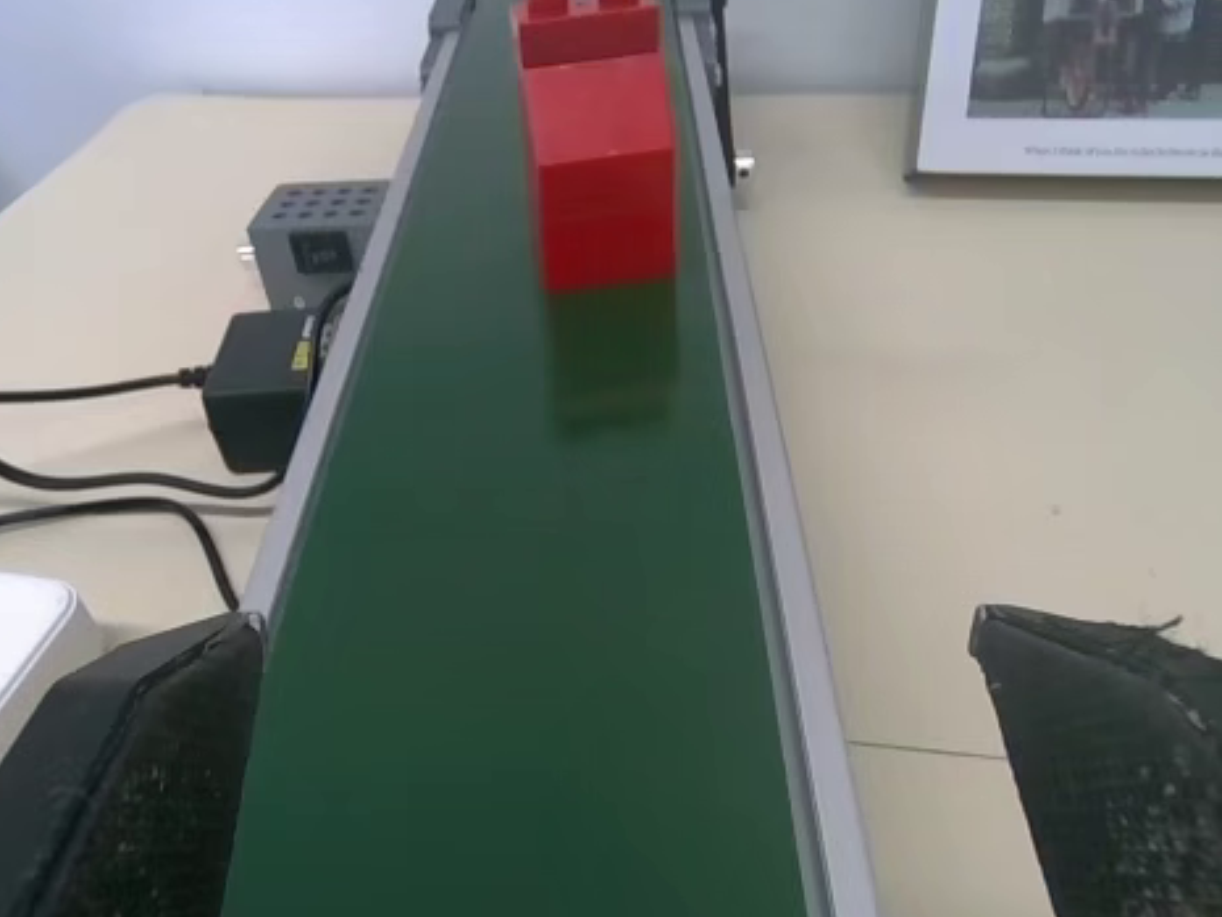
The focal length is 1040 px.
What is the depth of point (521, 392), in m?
0.223
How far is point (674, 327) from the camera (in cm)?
23.8
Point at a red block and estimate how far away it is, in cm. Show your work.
Position in the image: (566, 27)
Endpoints: (516, 27), (659, 9)
Apparent size = √((659 - 516)² + (27 - 9)²) = 144 px
Physical size ≈ 3.3 cm
Depth = focal length × physical size / apparent size = 1040 × 3.3 / 144 = 23.8 cm
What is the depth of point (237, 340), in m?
0.332
